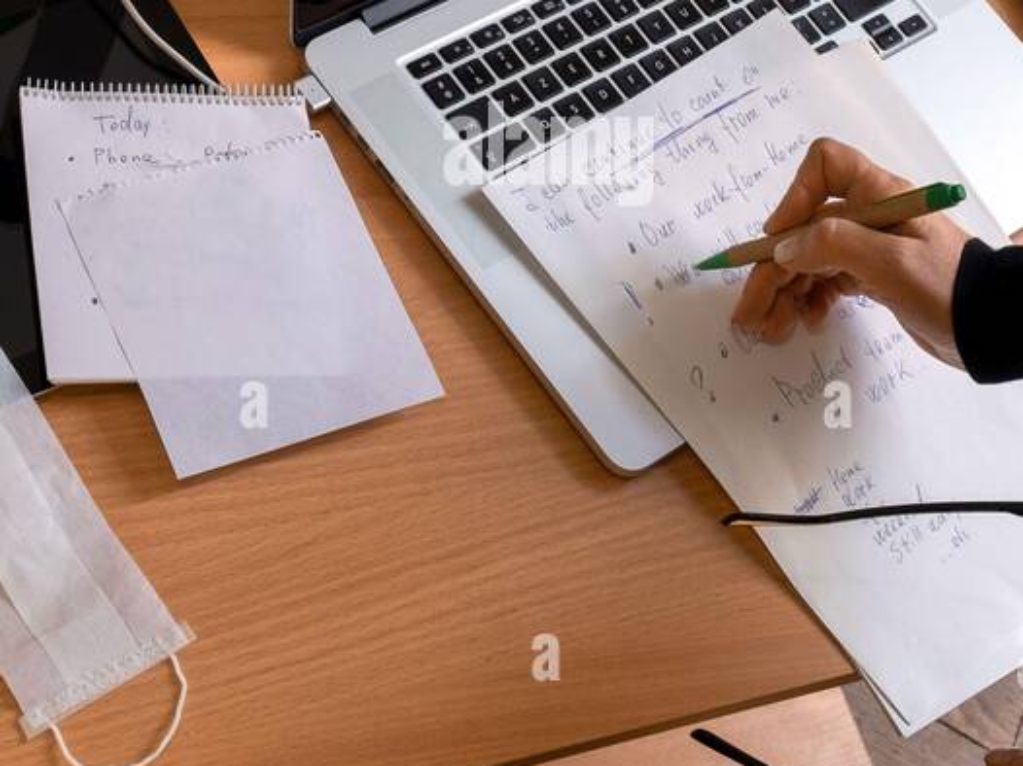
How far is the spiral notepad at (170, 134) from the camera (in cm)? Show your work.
Edge pixels: (133, 88), (133, 382)
Physical size ≈ 15.9 cm
Apparent size = 382 - 88 = 294 px
Focal length ≈ 2070 px
Distance = focal length × physical size / apparent size = 2070 × 15.9 / 294 = 111.9 cm
